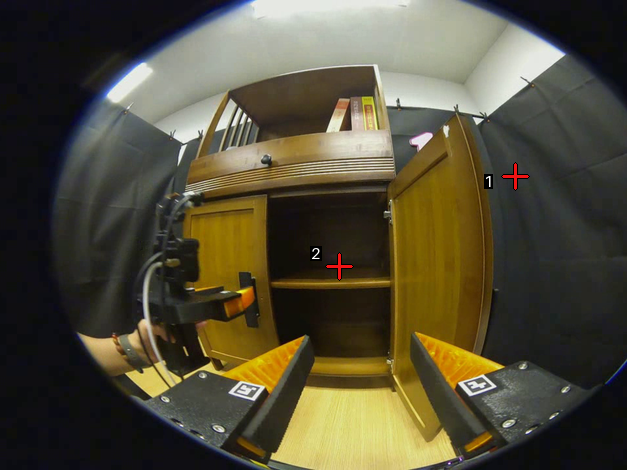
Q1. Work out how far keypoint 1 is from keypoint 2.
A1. About 107.6 centimetres apart.

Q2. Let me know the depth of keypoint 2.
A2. Roughly 82.4 centimetres from the viewpoint.

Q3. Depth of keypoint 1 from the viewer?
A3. Keypoint 1 sits about 66.4 centimetres away.

